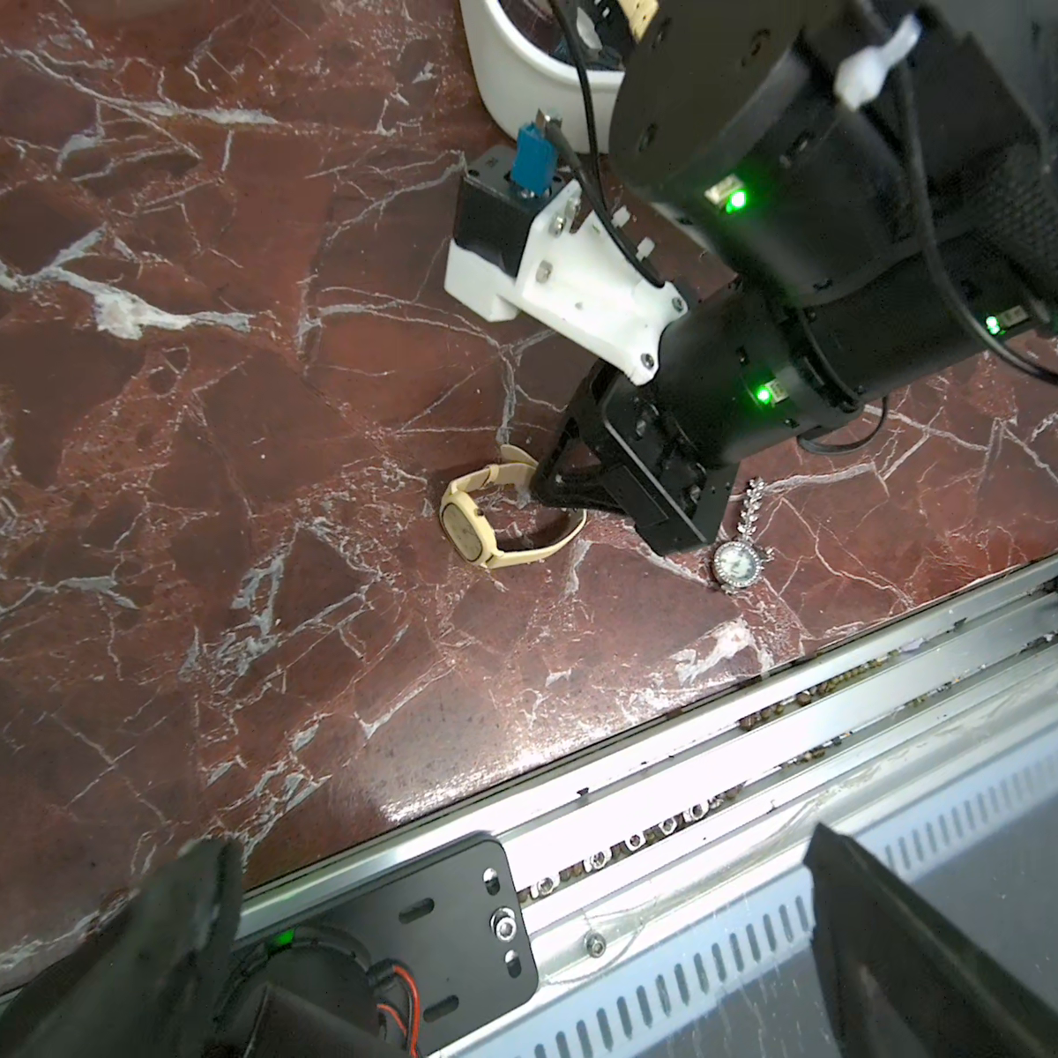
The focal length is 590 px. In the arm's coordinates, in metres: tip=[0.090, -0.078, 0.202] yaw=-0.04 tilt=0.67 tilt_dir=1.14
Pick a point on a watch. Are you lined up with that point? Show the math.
Watch: pixel (482, 523)
Spot straight below the gripper: (401, 700)
Offset right in the image ≈ 0.036 m
Offset up in the image ≈ 0.079 m
Image right, in the arm's axes = (cos(yaw), sin(yaw)) = (cos(-0.04), sin(-0.04)) = (0.999, -0.040)
Image up, in the arm's axes = (-sin(yaw), cos(yaw)) = (0.040, 0.999)
Move = offset right · image right + offset up · image up = 0.036 · (0.999, -0.040) + 0.079 · (0.040, 0.999) = (0.039, 0.077) m
New position = tip + move = (0.090, -0.078) + (0.039, 0.077) = (0.129, -0.001) m
Length of the move = √(0.039² + 0.077²) = 0.086 m
Lined up (within 0.02 m)? 0.086 ≥ 0.02, so no
